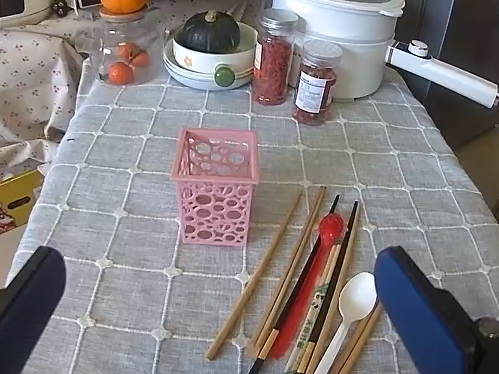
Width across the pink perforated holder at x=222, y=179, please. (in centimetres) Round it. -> Around 7 cm across.
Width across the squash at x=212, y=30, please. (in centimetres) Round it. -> Around 10 cm across.
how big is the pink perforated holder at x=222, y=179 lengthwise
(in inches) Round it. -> My estimate is 5 in.
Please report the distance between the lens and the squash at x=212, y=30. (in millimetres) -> 585 mm from the camera.
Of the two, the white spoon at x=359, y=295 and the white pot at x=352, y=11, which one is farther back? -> The white pot, I'd say.
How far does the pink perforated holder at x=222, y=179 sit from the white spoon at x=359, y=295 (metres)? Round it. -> Roughly 0.18 m in a straight line.
